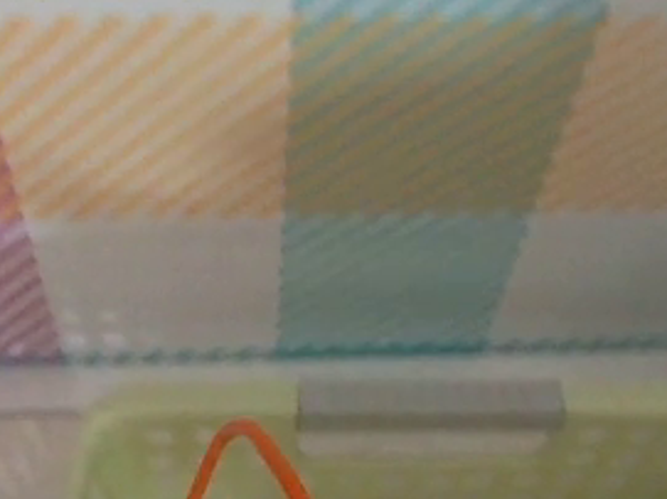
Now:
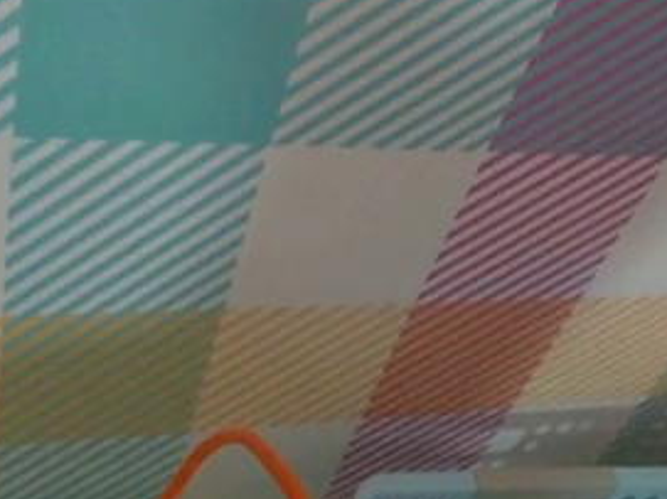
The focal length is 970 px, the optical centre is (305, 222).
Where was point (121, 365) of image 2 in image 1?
[452, 104]
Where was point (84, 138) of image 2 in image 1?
out of view
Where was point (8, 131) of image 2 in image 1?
out of view
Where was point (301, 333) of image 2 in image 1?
out of view
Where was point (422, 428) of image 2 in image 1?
out of view
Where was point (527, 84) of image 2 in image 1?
out of view
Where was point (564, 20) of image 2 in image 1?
out of view
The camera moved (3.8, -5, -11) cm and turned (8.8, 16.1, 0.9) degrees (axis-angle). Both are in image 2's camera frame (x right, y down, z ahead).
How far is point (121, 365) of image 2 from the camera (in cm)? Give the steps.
Match in image 1: (452, 104)
Lens distortion: small
Corrected for the turn = (452, 104) rotated by (-8.8, -16.1, -0.9) degrees = (176, 255)
Parallax in y = 255 − 365 = -110 px
Pixels from centre = 255 − 222 = 33 px
Depth = (focal length × move down − pixels from centre × move ahead) ÷ parallax = (970 × (-5) − 33 × (-11)) ÷ (-110) = (-4850 − (-363)) ÷ (-110) = -4487 ÷ (-110) = 40.8 cm
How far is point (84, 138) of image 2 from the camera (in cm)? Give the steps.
Match in image 1: out of view, so can't triangulate
Estimated depth ≈ 31.9 cm
